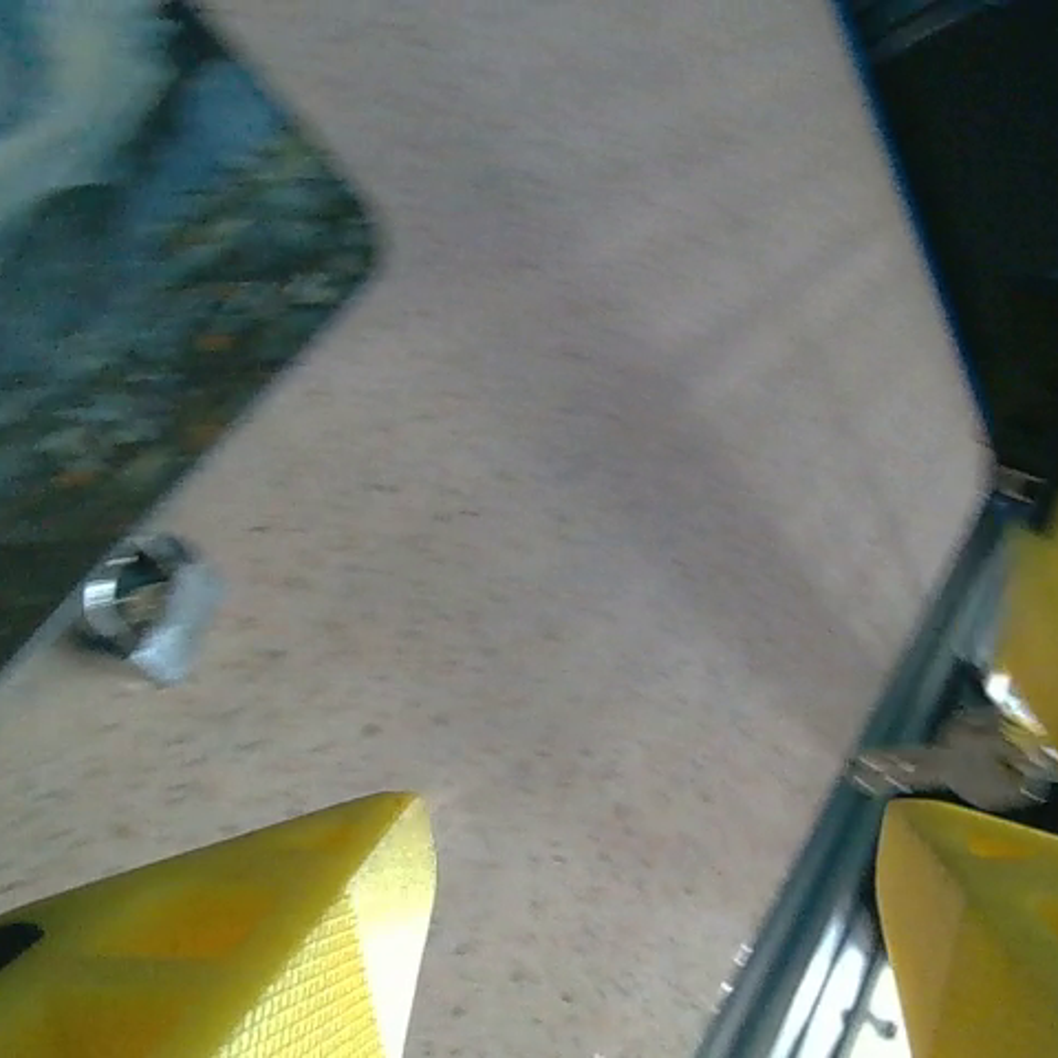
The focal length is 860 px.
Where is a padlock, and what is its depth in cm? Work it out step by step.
Position in the image: (135, 607)
Edges: (120, 654), (178, 538)
Apparent span = √((178 - 120)² + (654 - 538)²) = 130 px
Real span ≈ 2.8 cm
Distance = focal length × real span / apparent span = 860 × 2.8 / 130 = 18.5 cm
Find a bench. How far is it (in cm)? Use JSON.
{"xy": [598, 441], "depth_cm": 34.3}
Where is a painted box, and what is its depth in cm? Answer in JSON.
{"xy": [71, 287], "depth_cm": 14.2}
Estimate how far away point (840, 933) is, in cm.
42.0
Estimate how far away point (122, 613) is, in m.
0.18
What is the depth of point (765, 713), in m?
0.40
